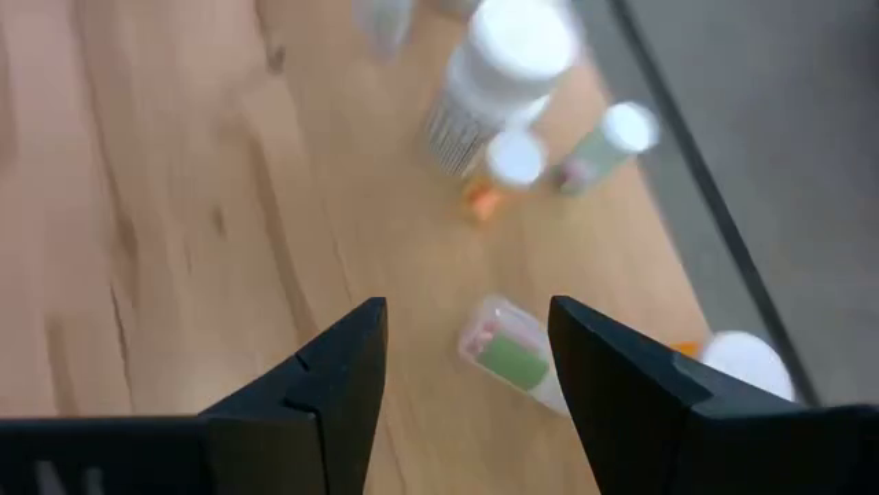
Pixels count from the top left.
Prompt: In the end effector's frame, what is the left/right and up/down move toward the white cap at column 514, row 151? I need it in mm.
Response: right by 24 millimetres, then up by 24 millimetres

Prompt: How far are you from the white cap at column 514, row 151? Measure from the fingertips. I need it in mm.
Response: 109 millimetres

